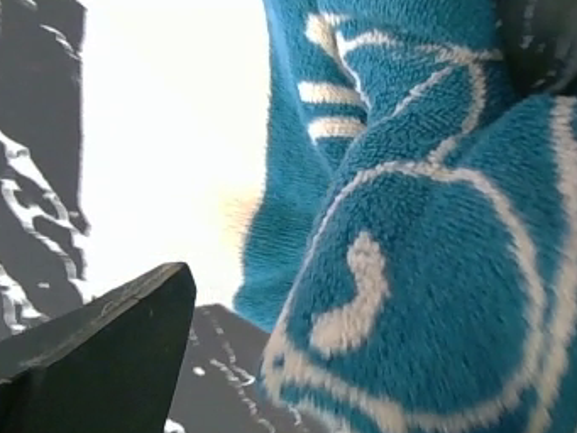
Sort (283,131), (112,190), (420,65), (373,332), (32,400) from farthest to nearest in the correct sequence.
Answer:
(112,190), (283,131), (420,65), (373,332), (32,400)

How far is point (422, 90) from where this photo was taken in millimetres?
128

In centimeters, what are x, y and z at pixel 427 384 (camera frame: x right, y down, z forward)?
(2.3, 2.7, 10.5)

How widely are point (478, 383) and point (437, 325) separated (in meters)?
0.012

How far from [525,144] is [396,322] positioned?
0.038 m

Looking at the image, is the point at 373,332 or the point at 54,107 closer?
the point at 373,332

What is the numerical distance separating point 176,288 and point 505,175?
72mm

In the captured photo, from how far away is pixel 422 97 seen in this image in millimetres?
127

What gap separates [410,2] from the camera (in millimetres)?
127

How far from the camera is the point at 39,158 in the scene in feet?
0.953

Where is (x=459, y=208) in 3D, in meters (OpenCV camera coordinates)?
(0.029, -0.001, 0.109)

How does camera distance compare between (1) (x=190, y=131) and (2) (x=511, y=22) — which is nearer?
(2) (x=511, y=22)

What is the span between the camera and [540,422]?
10.5 cm

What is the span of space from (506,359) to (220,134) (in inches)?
6.20

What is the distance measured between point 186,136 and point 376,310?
0.156 metres

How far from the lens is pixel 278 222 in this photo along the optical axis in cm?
23.3

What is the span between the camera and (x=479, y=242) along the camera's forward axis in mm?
105

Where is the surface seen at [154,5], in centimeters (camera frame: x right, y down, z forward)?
(-4.7, -7.6, 24.5)

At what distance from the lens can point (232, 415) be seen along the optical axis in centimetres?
26.2

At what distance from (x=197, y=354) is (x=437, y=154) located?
0.568 feet

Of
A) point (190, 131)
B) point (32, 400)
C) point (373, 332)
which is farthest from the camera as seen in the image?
point (190, 131)

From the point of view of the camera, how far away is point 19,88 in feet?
0.947

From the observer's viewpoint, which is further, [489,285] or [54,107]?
[54,107]
